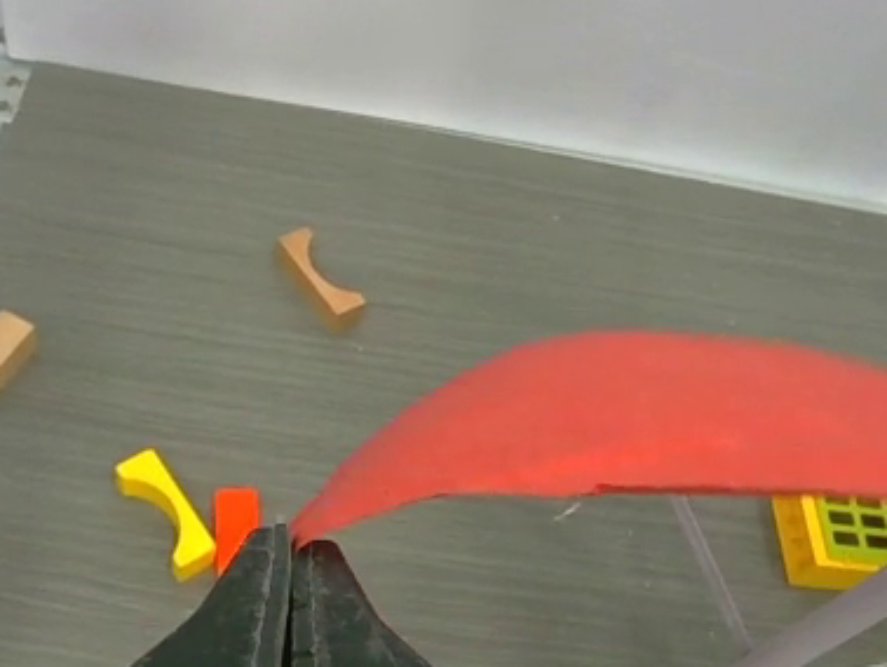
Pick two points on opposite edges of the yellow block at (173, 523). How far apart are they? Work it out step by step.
Physical size ≈ 8.1 cm
Edges: (131, 459), (204, 571)
Size in pixels = √((204 - 131)² + (571 - 459)²) = 134 px
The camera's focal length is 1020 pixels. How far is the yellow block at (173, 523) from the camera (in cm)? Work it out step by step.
Distance from the camera = focal length × physical size / size in pixels = 1020 × 8.1 / 134 = 61.7 cm
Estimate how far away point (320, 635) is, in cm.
10.1
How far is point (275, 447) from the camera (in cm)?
65.2
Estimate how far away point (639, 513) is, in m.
0.663
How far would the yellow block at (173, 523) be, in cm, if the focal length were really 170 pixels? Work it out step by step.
Distance from the camera = focal length × physical size / size in pixels = 170 × 8.1 / 134 = 10.3 cm
